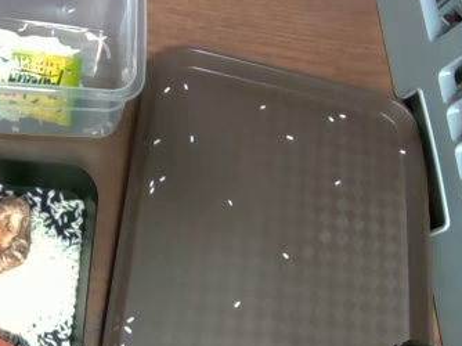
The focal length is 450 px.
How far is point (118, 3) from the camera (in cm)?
38.1
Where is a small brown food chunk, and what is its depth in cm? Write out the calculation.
Location: (0, 252)
Opposite edges: (0, 273), (3, 199)
Size in the image = sqrt((3 - 0)^2 + (273 - 199)^2) = 74 px
Actual size ≈ 5.8 cm
Depth = focal length * actual size / size in the image = 450 * 5.8 / 74 = 35.3 cm
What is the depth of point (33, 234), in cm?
36.6
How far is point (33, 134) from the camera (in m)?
0.390
